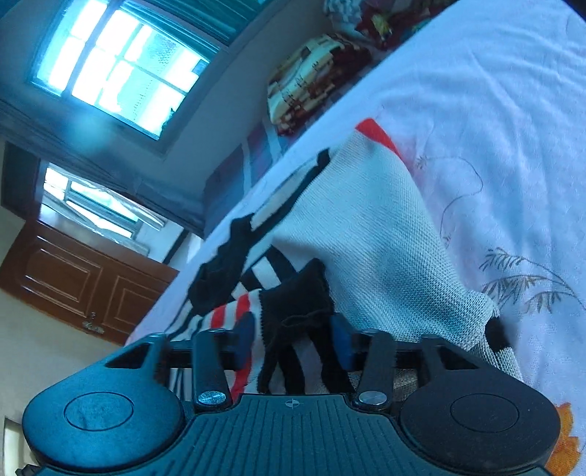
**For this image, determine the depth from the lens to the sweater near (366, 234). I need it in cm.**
approximately 16.9 cm

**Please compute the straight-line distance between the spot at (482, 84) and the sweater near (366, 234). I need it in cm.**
approximately 15.7 cm

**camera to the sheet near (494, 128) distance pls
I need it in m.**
approximately 0.129 m

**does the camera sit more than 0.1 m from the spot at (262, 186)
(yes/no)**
yes

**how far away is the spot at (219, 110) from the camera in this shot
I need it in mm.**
approximately 1447 mm

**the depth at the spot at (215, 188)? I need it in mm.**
approximately 1552 mm

